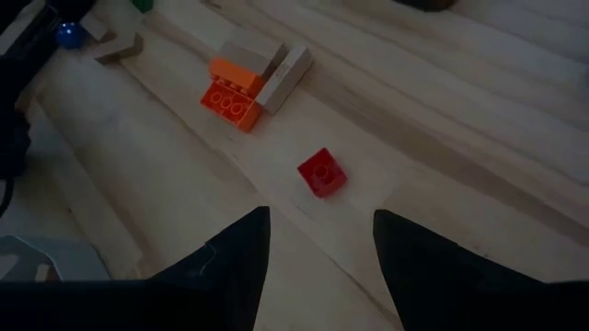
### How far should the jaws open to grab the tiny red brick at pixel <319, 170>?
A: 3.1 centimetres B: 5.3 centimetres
A

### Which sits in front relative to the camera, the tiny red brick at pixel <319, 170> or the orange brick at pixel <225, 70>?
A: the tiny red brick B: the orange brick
A

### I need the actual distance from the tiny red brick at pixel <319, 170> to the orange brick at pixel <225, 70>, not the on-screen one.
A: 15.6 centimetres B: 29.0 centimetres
A

